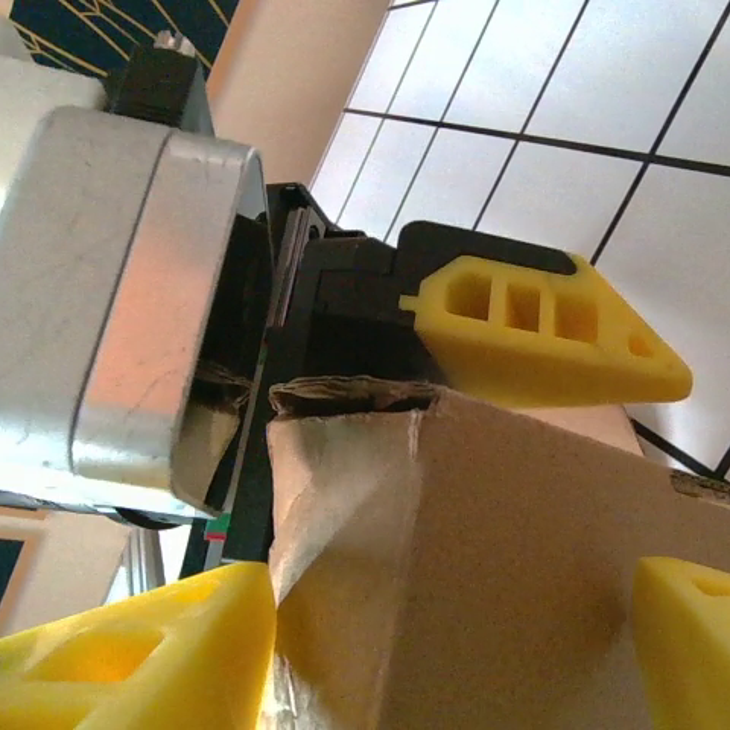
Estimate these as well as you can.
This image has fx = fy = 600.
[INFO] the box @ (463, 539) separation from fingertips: 20 mm.
